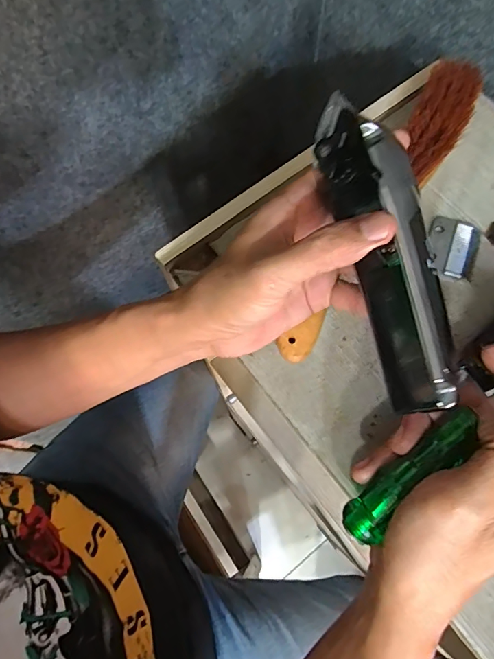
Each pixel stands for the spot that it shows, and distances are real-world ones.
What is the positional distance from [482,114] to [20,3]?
0.386m

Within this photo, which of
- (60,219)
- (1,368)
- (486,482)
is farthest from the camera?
(60,219)

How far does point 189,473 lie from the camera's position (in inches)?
25.67

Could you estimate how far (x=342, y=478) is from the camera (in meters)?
0.282

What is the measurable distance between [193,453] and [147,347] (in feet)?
1.349

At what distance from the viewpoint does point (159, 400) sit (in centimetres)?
63.6

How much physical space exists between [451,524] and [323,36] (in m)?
0.551

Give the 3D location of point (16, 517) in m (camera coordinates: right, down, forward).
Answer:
(-0.157, 0.128, 0.300)

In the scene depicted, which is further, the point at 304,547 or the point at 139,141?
the point at 304,547

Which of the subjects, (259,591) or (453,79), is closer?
(453,79)

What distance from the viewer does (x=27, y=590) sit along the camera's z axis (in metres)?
0.270

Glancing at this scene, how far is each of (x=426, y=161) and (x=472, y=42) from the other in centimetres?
16.7

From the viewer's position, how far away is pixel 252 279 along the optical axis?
0.748 ft

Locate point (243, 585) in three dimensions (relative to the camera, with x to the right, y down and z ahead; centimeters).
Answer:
(-0.5, 34.5, 59.4)

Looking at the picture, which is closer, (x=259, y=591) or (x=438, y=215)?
(x=438, y=215)

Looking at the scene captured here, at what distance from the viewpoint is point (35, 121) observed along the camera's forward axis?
1.432 feet

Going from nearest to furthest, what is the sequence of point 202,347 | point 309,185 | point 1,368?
1. point 309,185
2. point 202,347
3. point 1,368

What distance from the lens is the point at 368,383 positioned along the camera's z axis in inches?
11.90

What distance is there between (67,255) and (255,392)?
324 millimetres

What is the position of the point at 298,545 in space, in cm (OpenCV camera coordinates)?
(12.7, 53.5, 109.0)

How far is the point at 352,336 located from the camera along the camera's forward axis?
0.315 m

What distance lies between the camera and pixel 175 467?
2.038 ft

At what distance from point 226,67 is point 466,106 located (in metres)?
0.338
